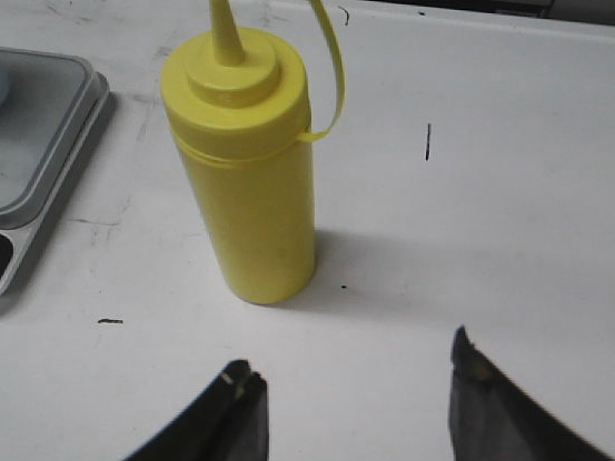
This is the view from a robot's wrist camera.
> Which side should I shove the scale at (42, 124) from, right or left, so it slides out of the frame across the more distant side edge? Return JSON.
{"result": "left"}
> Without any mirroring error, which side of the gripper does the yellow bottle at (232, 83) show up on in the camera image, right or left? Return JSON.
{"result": "left"}
